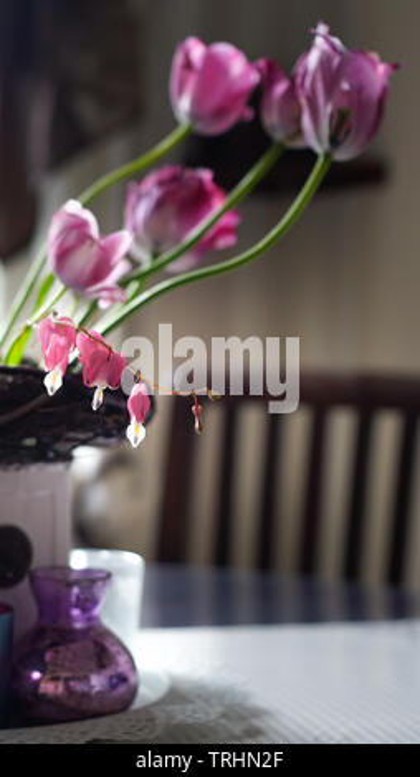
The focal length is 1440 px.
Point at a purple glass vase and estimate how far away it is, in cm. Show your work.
Location: (70, 652)
Edge pixels: (68, 567), (71, 719)
Size in the image = sqrt((71 - 68)^2 + (719 - 567)^2) = 152 px
Real size: about 8.4 cm
Distance = focal length * real size / size in the image = 1440 * 8.4 / 152 = 79.6 cm
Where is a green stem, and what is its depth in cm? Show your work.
Location: (233, 260)
Edge pixels: (101, 333), (329, 164)
Size in the image = sqrt((329 - 101)^2 + (333 - 164)^2) = 284 px
Real size: about 16.0 cm
Distance = focal length * real size / size in the image = 1440 * 16.0 / 284 = 81.1 cm
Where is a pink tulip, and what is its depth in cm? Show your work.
Location: (341, 96)
Edge pixels: (326, 25), (344, 159)
Size in the image = sqrt((344 - 326)^2 + (159 - 25)^2) = 135 px
Real size: about 7.5 cm
Distance = focal length * real size / size in the image = 1440 * 7.5 / 135 = 80.0 cm
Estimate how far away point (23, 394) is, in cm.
76.4
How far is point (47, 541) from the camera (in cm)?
85.9
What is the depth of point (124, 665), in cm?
80.3
